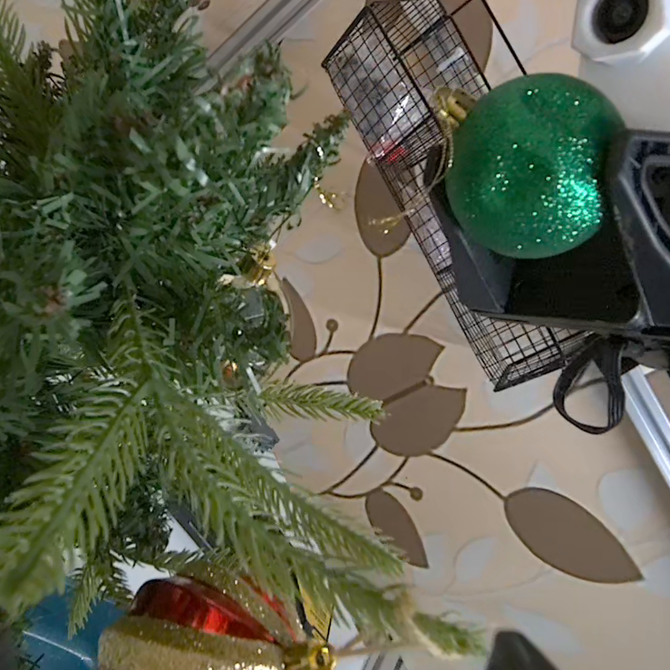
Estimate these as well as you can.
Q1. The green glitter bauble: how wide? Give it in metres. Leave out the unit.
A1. 0.049

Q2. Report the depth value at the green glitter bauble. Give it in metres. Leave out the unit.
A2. 0.205

